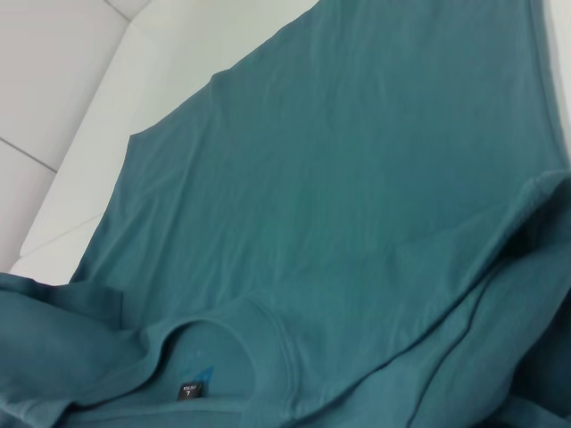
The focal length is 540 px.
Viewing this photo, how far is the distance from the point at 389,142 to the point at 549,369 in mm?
177

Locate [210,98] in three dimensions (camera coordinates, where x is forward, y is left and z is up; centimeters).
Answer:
(61.4, 9.1, 13.4)

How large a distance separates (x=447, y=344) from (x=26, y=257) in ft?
2.52

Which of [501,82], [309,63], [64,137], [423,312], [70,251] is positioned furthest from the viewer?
[64,137]

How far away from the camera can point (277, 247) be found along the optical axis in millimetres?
378

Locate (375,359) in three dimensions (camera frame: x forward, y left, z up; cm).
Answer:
(26.5, -4.1, -7.0)

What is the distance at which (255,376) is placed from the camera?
321 mm

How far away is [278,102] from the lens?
49.3 cm

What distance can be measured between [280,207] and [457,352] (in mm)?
198

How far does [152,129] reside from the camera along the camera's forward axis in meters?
0.70

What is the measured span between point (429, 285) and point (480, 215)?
43mm

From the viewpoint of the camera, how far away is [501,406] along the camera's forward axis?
0.719 ft

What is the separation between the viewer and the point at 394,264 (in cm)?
29.0

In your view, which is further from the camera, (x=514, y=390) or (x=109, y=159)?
(x=109, y=159)

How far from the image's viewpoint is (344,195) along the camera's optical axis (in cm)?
35.5

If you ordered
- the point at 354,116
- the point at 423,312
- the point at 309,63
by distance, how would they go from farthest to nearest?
the point at 309,63 > the point at 354,116 > the point at 423,312

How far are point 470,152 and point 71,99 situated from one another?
0.92 metres

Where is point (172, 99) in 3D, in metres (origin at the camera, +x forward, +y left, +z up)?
(0.724, 0.157, 0.157)

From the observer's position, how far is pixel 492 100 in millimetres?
306

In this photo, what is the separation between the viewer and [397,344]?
25.9cm

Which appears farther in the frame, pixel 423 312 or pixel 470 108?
pixel 470 108

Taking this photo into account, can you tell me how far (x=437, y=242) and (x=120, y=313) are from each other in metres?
0.32

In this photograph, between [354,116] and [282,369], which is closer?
[282,369]
